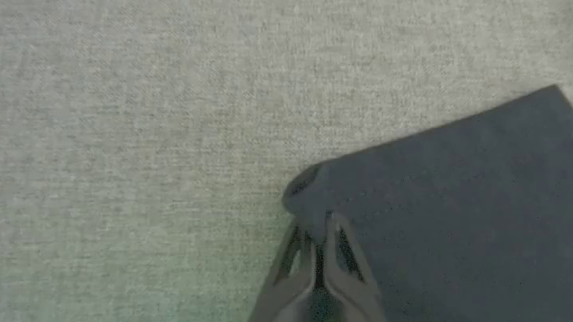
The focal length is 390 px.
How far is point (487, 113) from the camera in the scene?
134 mm

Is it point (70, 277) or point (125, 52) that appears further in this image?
point (125, 52)

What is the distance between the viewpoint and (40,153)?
0.133 m

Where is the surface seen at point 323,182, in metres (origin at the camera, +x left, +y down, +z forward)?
(-0.012, 0.007, 0.125)

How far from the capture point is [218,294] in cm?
11.8

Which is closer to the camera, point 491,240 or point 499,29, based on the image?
point 491,240

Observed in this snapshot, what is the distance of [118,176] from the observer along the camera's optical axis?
130mm

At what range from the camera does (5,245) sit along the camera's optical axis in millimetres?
125

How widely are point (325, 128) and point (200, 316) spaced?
2.82 inches

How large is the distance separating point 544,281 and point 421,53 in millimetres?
86

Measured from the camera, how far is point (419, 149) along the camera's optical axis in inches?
5.13

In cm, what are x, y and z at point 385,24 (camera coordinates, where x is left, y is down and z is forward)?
(-3.5, -4.9, 14.3)

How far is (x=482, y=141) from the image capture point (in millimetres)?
132

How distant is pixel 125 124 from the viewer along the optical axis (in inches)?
5.31

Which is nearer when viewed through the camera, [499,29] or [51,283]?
[51,283]

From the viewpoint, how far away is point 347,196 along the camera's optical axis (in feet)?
0.410

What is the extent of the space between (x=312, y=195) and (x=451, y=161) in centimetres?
4.9

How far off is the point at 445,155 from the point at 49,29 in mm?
145

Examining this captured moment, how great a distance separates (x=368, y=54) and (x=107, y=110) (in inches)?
3.57

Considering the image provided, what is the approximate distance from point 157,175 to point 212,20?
0.193 ft

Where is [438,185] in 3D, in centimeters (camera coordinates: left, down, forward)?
(-5.0, 0.8, 12.7)
